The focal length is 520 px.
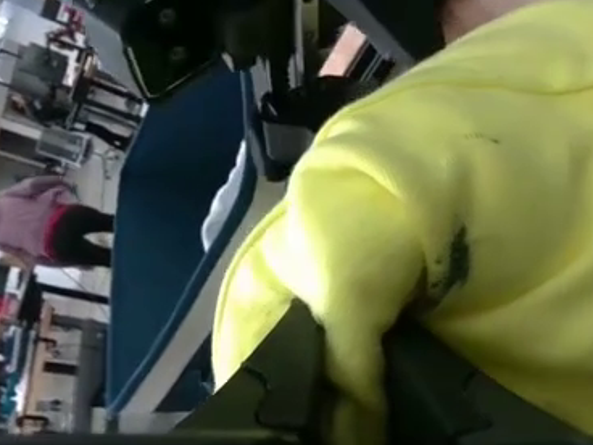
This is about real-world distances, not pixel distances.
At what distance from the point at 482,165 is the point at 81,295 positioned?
5.122 metres

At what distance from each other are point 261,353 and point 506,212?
0.048 meters

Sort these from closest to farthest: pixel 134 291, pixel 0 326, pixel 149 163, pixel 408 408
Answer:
pixel 408 408 < pixel 134 291 < pixel 149 163 < pixel 0 326

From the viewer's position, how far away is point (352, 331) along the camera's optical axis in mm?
85

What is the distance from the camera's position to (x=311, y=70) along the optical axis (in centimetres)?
26.1

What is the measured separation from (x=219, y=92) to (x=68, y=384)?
410.3cm

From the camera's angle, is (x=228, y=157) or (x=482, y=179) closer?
(x=482, y=179)

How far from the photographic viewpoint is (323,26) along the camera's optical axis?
0.799 feet

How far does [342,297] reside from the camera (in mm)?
84

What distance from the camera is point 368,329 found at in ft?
0.278

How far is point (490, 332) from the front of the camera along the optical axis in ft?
0.294

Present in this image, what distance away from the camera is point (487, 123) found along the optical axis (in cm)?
9.9

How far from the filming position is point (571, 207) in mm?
91

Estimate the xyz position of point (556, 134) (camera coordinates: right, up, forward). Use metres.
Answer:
(0.049, 0.016, 0.096)

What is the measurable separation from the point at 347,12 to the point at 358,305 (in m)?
0.123

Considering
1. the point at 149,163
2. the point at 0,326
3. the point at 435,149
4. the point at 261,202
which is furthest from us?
the point at 0,326

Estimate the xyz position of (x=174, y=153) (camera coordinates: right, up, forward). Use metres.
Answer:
(-0.169, 0.095, 0.734)

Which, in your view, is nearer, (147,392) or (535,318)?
(535,318)

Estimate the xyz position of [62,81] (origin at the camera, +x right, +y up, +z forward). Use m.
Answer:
(-2.001, 1.202, 4.510)

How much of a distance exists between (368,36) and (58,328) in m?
4.762

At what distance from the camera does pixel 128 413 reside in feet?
1.526

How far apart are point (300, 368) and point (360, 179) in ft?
0.120
